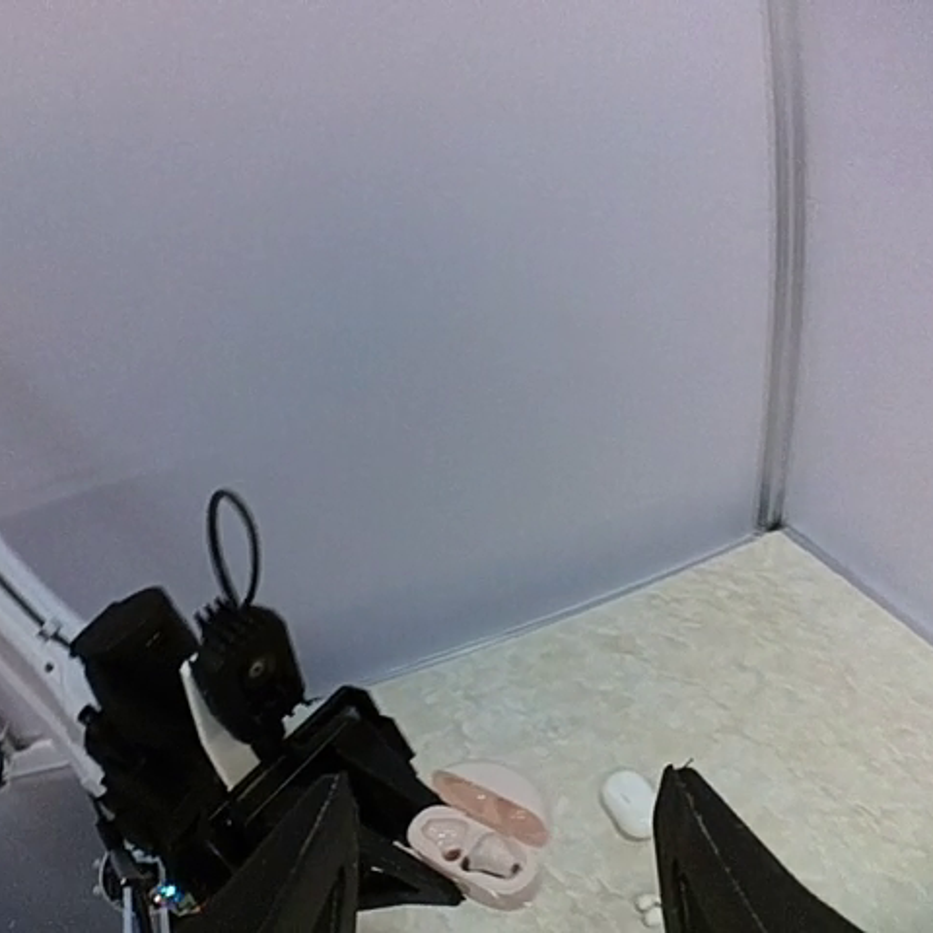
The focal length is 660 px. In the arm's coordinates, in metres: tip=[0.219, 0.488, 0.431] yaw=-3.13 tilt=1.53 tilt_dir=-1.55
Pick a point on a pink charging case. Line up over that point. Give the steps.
Pink charging case: pixel (484, 840)
Where the gripper would land: below the picture
Offset right in the picture: about -0.018 m
Offset up in the picture: about 0.054 m
Picture right, in the arm's axes = (cos(yaw), sin(yaw)) = (cos(-3.13), sin(-3.13)) = (-1.000, -0.012)
Picture up, in the arm's axes = (-sin(yaw), cos(yaw)) = (0.012, -1.000)
Move = offset right * picture right + offset up * picture up = -0.018 * (-1.000, -0.012) + 0.054 * (0.012, -1.000) = (0.019, -0.054) m
Goal = tip + move = (0.219, 0.488) + (0.019, -0.054) = (0.238, 0.434) m
Length of the move = sqrt(0.019^2 + (-0.054)^2) = 0.057 m
Lined up before the move (within 0.02 m)? 0.057 >= 0.02, so no
